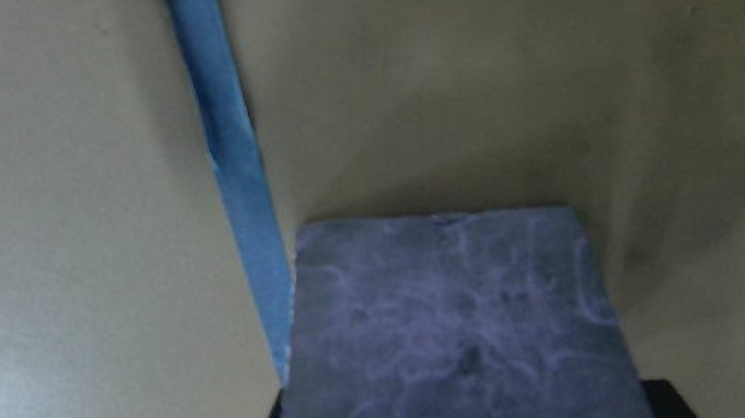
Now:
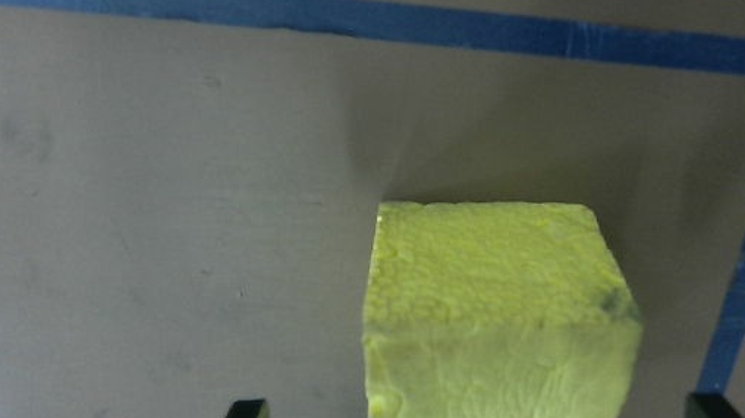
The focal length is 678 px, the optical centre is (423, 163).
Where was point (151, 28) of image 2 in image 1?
out of view
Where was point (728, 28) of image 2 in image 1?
out of view
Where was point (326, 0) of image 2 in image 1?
out of view
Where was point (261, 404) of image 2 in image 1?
on the gripper
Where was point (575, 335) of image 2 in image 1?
moved
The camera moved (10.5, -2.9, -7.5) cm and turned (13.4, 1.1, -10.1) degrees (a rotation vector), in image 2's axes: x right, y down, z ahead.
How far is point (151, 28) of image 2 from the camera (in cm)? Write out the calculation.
Same point in image 1: out of view, so can't triangulate
Depth by eye ≈ 17.3 cm
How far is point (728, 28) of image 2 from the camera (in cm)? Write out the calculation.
Same point in image 1: out of view, so can't triangulate
Depth by eye ≈ 17.3 cm
